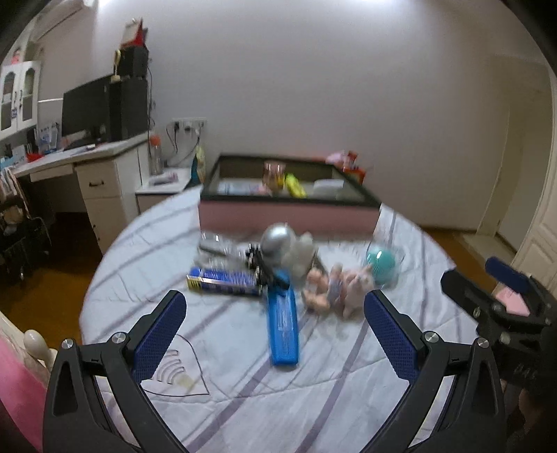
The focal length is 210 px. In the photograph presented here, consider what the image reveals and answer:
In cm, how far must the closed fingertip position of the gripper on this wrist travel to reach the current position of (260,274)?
7.0

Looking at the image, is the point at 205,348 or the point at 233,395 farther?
the point at 205,348

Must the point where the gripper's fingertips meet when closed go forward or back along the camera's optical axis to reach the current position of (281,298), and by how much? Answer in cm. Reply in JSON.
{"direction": "forward", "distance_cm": 6.2}

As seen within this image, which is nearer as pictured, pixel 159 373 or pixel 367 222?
pixel 159 373

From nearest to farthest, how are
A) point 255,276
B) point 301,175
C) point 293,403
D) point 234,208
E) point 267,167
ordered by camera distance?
point 293,403 → point 255,276 → point 234,208 → point 267,167 → point 301,175

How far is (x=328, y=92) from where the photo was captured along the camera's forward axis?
1173 millimetres

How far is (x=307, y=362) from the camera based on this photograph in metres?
0.148

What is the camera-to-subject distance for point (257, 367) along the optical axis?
0.141m

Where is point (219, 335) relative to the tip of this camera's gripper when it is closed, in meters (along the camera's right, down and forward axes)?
(-0.046, 0.055, 0.032)

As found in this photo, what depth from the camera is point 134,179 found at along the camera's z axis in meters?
0.991

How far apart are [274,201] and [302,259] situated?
0.097 metres

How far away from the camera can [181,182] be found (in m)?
1.144

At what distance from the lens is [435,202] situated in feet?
5.610

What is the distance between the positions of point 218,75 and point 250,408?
1.463 m

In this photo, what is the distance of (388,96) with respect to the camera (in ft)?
3.898

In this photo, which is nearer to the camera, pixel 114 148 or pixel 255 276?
pixel 255 276

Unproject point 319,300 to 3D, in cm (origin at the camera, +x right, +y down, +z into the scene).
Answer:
(4.0, 6.2, 17.7)

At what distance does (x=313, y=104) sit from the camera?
1213 mm

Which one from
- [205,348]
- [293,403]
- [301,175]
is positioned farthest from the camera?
[301,175]

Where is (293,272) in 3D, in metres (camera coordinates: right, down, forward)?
(0.021, 0.046, 0.223)

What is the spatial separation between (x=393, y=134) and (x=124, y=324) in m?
1.804

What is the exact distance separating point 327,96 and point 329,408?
4.935ft

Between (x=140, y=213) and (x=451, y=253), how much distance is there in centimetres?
261.1

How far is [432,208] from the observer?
1.744m

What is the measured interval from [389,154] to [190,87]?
59.68 inches

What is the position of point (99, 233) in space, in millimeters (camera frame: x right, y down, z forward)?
(-1013, 26, 947)

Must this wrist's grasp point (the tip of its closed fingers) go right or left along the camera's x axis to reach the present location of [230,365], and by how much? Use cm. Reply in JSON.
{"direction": "left", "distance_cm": 3.3}
